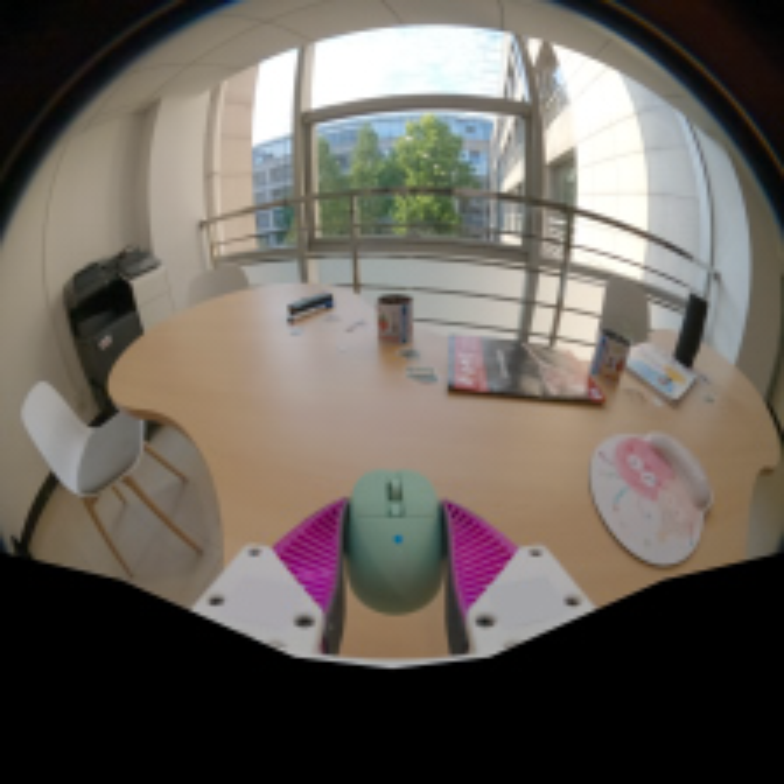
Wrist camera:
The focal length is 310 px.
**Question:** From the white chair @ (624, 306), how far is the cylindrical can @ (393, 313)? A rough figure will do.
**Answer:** 1.31 m

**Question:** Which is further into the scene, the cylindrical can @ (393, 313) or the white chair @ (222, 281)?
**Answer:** the white chair

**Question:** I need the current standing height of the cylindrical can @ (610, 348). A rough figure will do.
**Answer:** 0.08 m

